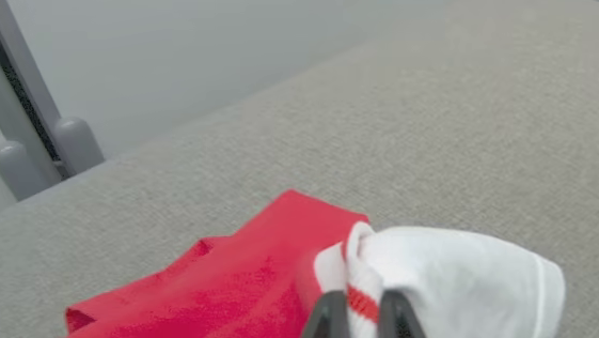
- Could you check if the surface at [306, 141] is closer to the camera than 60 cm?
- yes
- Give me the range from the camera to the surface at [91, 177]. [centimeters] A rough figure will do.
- Its depth is about 37 cm.
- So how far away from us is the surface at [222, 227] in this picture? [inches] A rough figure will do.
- I'd say 11 in.
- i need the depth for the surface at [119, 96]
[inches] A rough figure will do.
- It's roughly 27 in from the lens.
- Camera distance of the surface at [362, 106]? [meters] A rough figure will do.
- 0.38 m.
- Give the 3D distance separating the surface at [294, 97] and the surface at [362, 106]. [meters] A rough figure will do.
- My estimate is 0.06 m.
